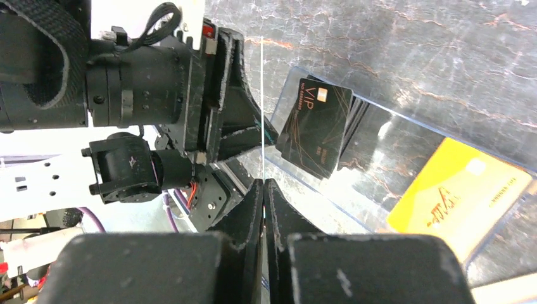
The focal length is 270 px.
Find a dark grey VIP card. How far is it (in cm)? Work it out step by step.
Pixel: (310, 139)
Opposite edges: (301, 168), (332, 85)
Apparent size = sqrt((332 - 301)^2 + (168 - 85)^2) = 89 px
Physical size: about 8.7 cm
Distance = focal length * physical size / apparent size = 270 * 8.7 / 89 = 26.4 cm
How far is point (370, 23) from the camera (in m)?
0.27
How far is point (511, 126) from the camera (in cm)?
20.7
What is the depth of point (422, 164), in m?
0.25
